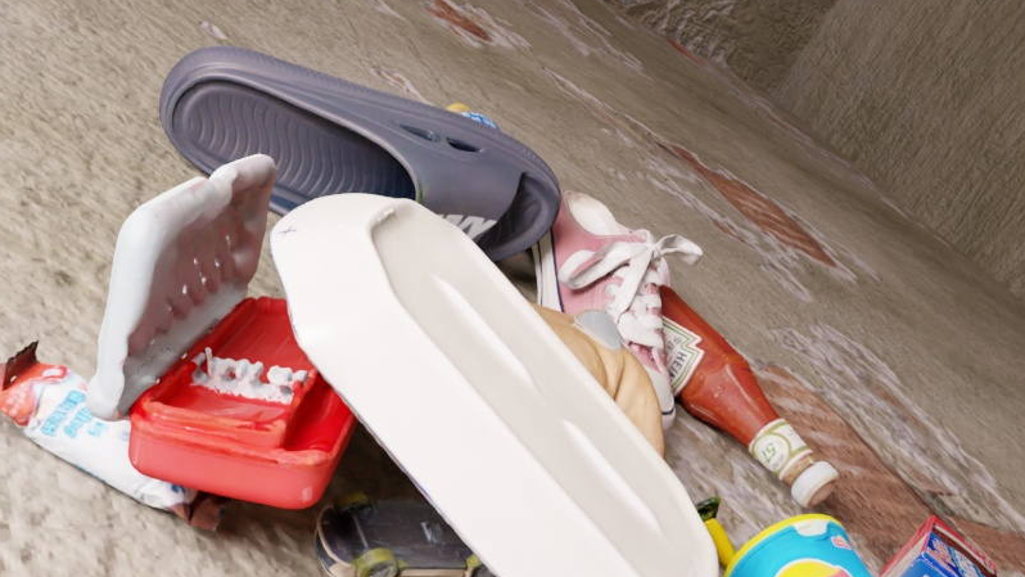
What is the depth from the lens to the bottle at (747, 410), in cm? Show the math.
Edges: (663, 321), (833, 491)
Actual span across the view ~ 17.6 cm
Apparent span = sqrt((833 - 663)**2 + (491 - 321)**2) = 240 px
Focal length ~ 1180 px
Depth = focal length * actual span / apparent span = 1180 * 17.6 / 240 = 86.5 cm
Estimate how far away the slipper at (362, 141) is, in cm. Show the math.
Edges: (160, 93), (556, 217)
Actual span across the view ~ 26.5 cm
Apparent span = sqrt((556 - 160)**2 + (217 - 93)**2) = 415 px
Depth = focal length * actual span / apparent span = 1180 * 26.5 / 415 = 75.3 cm
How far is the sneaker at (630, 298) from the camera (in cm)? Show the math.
Edges: (566, 192), (666, 428)
Actual span across the view ~ 17.9 cm
Apparent span = sqrt((666 - 566)**2 + (428 - 192)**2) = 256 px
Depth = focal length * actual span / apparent span = 1180 * 17.9 / 256 = 82.5 cm
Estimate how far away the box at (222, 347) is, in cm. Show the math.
Edges: (255, 154), (255, 504)
Actual span across the view ~ 14.6 cm
Apparent span = 504 - 154 = 350 px
Depth = focal length * actual span / apparent span = 1180 * 14.6 / 350 = 49.2 cm
